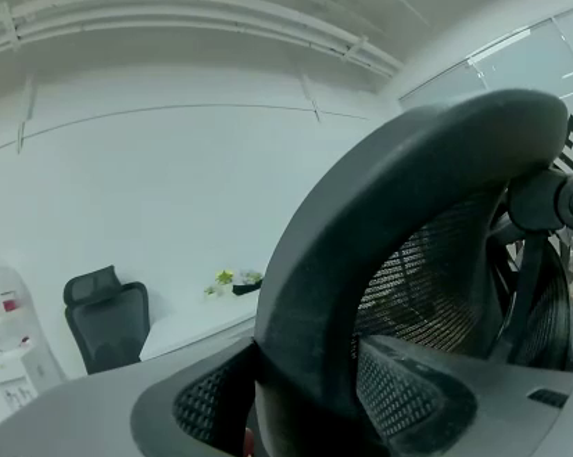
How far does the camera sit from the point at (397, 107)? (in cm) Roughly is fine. Approximately 269 cm.
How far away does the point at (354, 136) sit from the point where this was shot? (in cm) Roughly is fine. Approximately 242 cm.
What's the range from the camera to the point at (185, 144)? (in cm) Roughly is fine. Approximately 148 cm.
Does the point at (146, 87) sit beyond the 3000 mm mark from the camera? No.
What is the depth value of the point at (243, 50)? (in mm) Approximately 1929 mm.
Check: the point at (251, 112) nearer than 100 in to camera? Yes.
